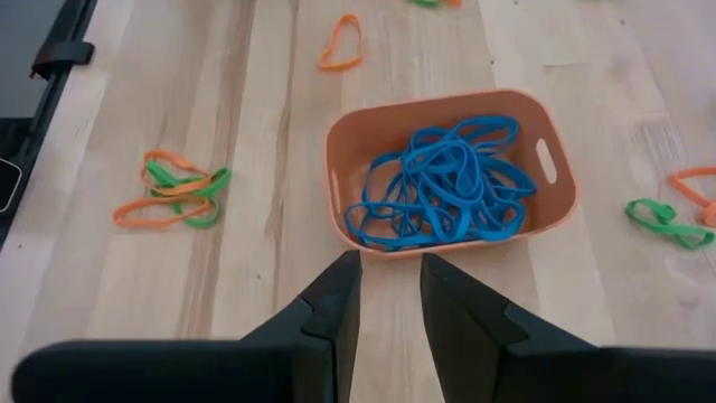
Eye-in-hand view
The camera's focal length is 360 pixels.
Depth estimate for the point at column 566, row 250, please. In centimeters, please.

Around 26.6 cm.

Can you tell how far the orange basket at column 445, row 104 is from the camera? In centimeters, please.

Around 25.9 cm.

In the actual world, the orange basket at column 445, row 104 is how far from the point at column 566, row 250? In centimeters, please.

Around 13.9 cm.

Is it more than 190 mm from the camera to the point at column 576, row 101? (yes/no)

Yes.

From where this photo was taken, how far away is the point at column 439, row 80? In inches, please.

Around 13.1 in.

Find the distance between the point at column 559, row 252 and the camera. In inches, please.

Around 10.4 in.

